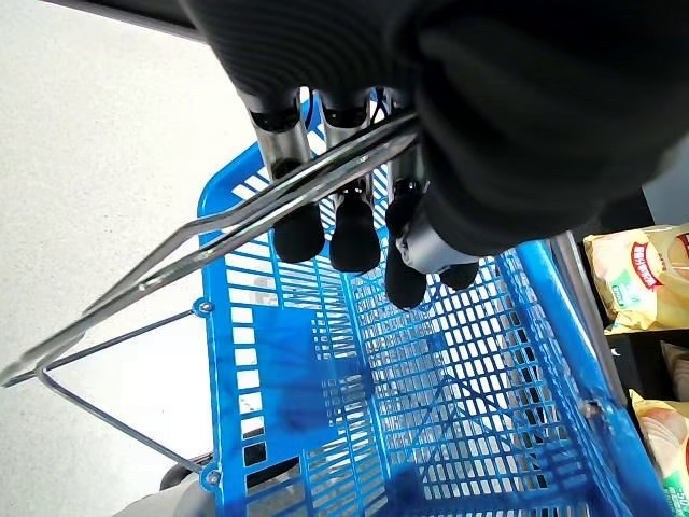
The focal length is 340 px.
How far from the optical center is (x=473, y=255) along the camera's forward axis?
0.088 m

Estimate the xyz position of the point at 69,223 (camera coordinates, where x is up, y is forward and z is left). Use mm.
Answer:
(88, 542, 454)

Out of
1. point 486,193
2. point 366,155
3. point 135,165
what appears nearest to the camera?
point 486,193

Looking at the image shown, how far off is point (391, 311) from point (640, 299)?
42.1cm

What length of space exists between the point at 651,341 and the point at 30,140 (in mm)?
1140

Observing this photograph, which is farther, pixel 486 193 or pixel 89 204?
pixel 89 204

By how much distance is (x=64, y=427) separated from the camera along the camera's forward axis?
46.3 cm

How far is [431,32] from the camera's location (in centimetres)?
5.1

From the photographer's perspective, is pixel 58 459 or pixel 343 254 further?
pixel 58 459

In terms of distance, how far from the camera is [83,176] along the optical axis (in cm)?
57.0

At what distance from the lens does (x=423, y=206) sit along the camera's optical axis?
90mm

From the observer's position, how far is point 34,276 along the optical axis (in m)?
0.506

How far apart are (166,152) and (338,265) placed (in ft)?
2.129

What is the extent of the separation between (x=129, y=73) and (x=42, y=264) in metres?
0.400

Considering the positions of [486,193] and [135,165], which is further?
[135,165]

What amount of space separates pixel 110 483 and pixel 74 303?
265mm

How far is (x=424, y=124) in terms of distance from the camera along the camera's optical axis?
2.44 inches

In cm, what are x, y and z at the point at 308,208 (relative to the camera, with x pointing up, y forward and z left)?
(2.3, 11.3, 1.5)

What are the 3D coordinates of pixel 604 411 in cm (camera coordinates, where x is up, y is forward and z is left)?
(-6.7, 16.9, -12.6)

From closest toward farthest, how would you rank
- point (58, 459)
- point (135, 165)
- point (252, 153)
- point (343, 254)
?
point (343, 254) → point (252, 153) → point (58, 459) → point (135, 165)

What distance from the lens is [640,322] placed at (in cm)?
53.4

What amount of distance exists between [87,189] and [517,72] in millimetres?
710

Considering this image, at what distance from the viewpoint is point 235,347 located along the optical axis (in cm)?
23.6
